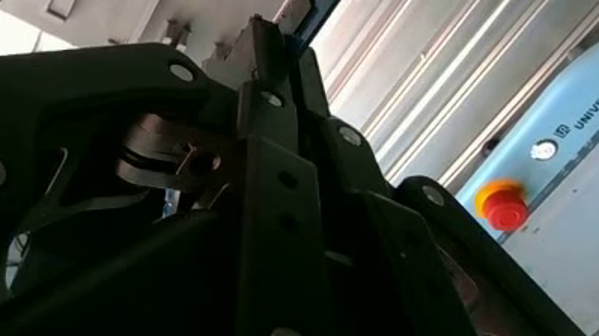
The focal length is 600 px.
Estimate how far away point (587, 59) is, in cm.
37.6
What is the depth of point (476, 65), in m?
0.416
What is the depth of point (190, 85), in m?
0.115
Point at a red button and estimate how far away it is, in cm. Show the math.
Location: (507, 211)
Edge pixels: (496, 191), (515, 229)
Span in pixels = sqrt((515 - 496)^2 + (229 - 191)^2) = 42 px
True span ≈ 3.0 cm
Distance from the camera = focal length * true span / span in pixels = 600 * 3.0 / 42 = 42.9 cm
